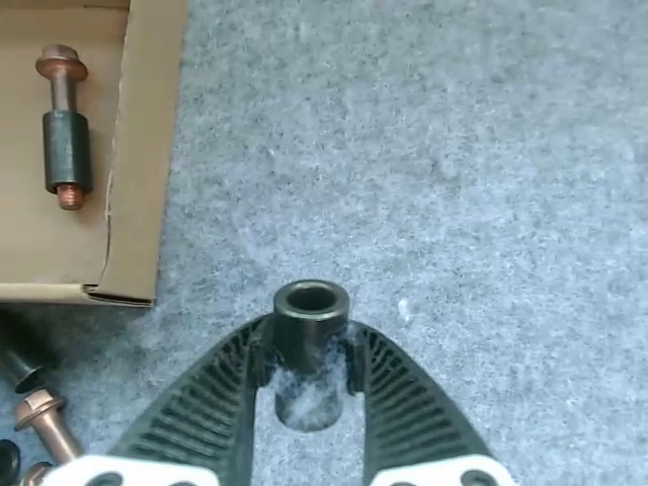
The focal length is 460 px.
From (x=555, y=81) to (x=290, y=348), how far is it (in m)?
0.18

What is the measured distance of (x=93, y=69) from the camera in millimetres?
225

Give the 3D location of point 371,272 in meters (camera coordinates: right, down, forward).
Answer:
(0.015, 0.013, 0.203)

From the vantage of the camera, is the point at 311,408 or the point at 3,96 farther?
the point at 3,96

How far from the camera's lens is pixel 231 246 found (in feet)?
0.68

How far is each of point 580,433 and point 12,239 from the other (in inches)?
10.31

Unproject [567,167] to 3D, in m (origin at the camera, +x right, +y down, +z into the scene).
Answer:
(0.105, -0.034, 0.208)

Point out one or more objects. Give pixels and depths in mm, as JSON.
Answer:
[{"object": "black sleeve", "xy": [311, 315], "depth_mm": 109}, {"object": "box", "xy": [137, 152], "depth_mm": 179}]

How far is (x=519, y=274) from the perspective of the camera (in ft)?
0.66

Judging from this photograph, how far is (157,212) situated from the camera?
20.0 centimetres

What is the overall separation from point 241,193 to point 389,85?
0.09m

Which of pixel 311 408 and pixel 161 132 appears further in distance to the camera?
pixel 161 132

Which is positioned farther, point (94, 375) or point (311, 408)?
point (94, 375)

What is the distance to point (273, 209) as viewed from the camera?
0.688ft

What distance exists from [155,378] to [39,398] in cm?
4.4

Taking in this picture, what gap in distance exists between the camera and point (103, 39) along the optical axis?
8.97 inches

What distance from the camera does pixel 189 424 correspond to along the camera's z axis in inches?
3.38

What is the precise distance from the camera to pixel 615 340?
0.19 metres
